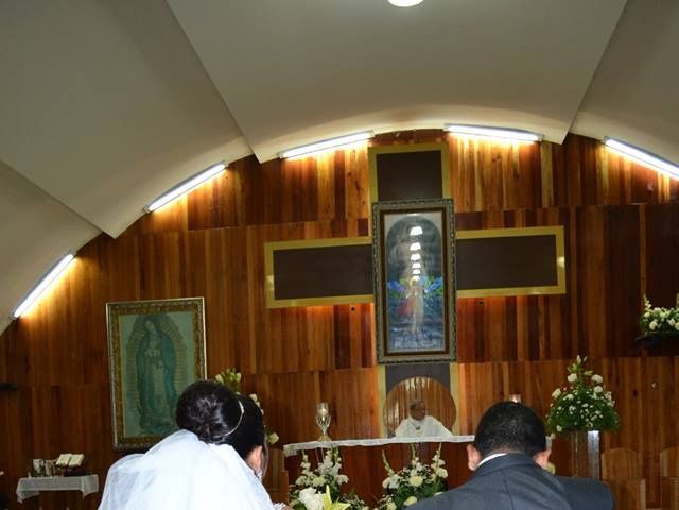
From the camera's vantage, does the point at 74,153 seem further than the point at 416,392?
No

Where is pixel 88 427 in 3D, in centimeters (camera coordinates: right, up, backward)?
(-286, -197, -927)

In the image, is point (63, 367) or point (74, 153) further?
point (63, 367)

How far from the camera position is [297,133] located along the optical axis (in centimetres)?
841

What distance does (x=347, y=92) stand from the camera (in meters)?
7.42

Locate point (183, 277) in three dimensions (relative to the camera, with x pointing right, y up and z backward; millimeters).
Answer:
(-1780, -259, -9242)

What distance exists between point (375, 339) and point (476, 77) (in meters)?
3.15

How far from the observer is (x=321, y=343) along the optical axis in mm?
9023

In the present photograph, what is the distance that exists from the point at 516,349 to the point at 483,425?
6.77 meters

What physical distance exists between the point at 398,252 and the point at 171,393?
297 cm

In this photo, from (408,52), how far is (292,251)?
3096mm

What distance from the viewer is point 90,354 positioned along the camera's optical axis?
9.33 m

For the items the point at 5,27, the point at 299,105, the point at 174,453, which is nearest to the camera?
the point at 174,453

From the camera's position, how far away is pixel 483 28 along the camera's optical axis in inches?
237

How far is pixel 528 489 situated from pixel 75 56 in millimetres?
4683

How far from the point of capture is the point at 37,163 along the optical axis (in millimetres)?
6695

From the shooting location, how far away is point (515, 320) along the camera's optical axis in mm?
8852

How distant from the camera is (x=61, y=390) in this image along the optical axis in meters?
9.37

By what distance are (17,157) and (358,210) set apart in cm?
385

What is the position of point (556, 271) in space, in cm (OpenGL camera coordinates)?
(231, -18, -866)

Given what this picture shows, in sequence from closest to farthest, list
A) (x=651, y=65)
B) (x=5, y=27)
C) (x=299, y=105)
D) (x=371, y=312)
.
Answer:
(x=5, y=27), (x=651, y=65), (x=299, y=105), (x=371, y=312)

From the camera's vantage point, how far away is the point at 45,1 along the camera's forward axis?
4855 millimetres

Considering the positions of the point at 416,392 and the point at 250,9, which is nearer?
the point at 250,9
